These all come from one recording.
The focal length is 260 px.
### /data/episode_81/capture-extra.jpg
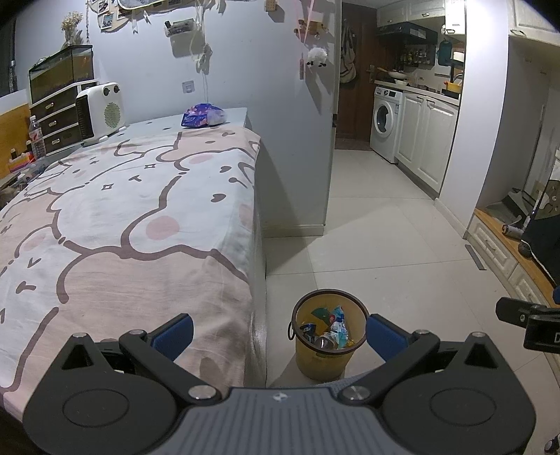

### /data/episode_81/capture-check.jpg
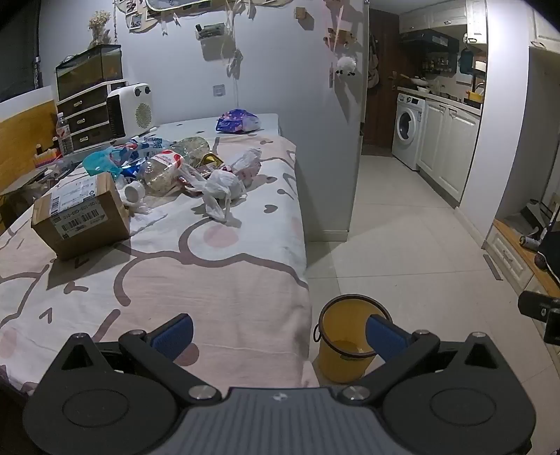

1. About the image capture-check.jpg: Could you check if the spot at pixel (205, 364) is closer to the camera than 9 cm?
No.
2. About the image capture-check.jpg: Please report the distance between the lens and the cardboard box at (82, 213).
Its depth is about 25 cm.
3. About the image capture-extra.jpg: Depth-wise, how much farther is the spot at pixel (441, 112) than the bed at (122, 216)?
Roughly 125 cm.
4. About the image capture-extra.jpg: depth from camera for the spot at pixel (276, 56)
Its depth is about 90 cm.
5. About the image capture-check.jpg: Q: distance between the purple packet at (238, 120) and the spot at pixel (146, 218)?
About 53 cm apart.
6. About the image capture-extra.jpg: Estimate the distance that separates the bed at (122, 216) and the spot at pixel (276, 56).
It comes to 103 cm.
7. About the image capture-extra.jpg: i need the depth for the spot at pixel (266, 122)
The depth is 111 cm.
